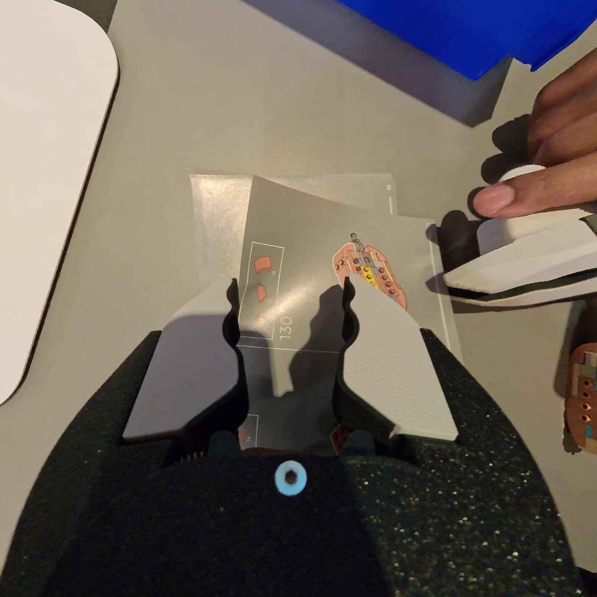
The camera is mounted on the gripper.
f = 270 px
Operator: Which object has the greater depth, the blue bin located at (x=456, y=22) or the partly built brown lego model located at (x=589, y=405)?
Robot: The partly built brown lego model
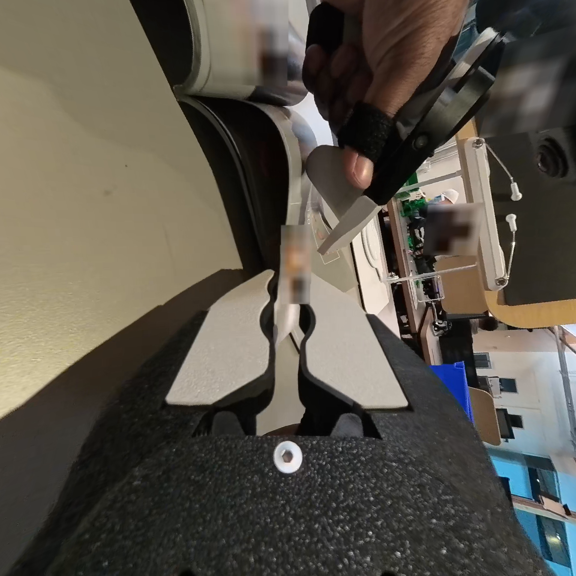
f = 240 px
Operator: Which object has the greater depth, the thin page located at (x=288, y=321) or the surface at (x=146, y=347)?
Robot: The thin page located at (x=288, y=321)
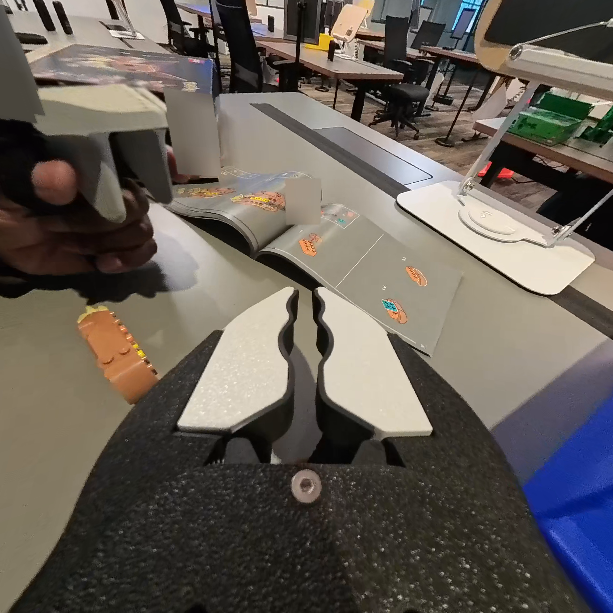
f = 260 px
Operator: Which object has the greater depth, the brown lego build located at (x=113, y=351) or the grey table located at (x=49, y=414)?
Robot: The grey table
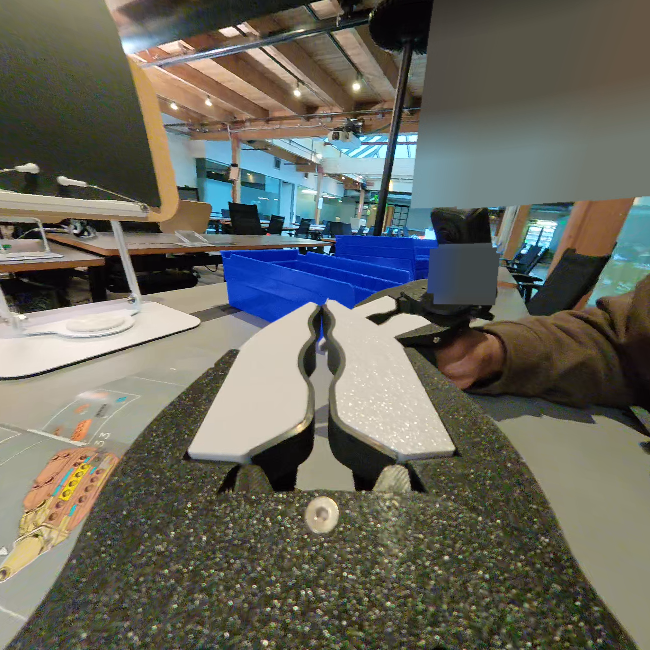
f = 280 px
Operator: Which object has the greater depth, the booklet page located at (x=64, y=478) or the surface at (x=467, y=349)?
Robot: The surface at (x=467, y=349)
